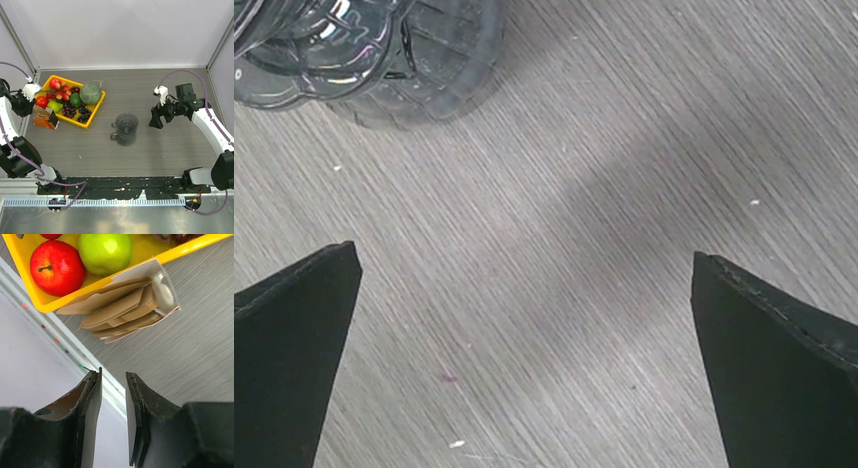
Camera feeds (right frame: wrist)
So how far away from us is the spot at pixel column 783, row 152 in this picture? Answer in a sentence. Its depth is about 271 mm.
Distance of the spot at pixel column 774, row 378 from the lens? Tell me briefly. Depth: 102 mm.
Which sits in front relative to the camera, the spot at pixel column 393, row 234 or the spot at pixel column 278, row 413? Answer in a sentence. It's the spot at pixel column 278, row 413.
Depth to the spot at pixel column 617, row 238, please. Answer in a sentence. Its depth is about 292 mm.
